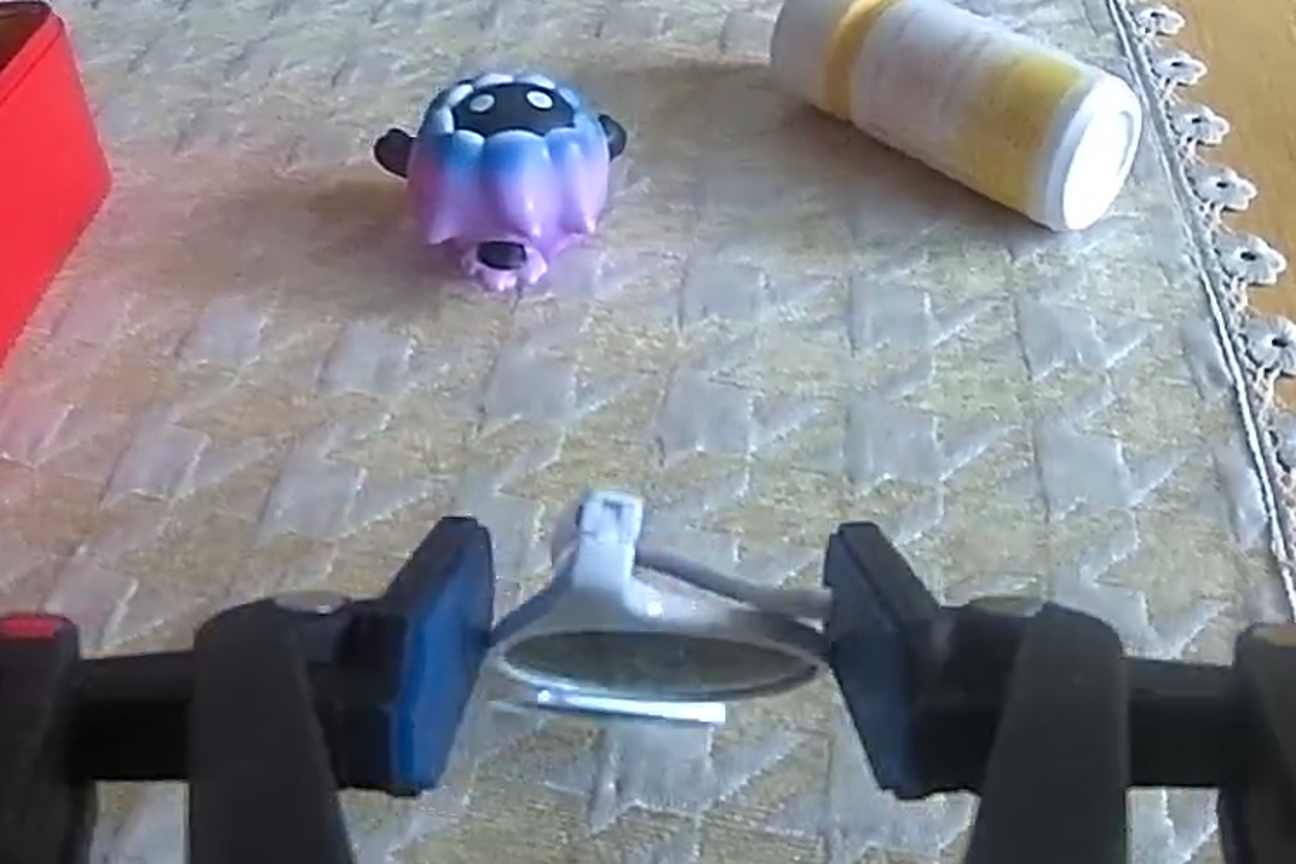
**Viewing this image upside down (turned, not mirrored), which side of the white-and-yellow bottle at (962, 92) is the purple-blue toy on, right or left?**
Right

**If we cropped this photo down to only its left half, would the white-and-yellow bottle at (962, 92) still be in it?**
No

